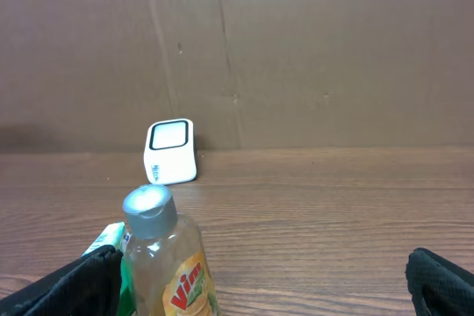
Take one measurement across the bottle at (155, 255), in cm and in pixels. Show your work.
Actual size ≈ 5.1 cm
Edge pixels: (127, 262), (202, 245)
Size in pixels = √((202 − 127)² + (262 − 245)²) = 77 px
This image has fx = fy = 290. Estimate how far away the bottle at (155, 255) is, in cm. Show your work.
Depth = focal length × actual size ÷ size in pixels = 290 × 5.1 ÷ 77 = 19.2 cm
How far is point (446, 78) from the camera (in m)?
0.533
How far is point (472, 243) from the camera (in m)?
0.340
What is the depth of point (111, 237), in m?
0.325
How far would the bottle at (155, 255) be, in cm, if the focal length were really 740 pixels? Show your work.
Depth = focal length × actual size ÷ size in pixels = 740 × 5.1 ÷ 77 = 49.0 cm
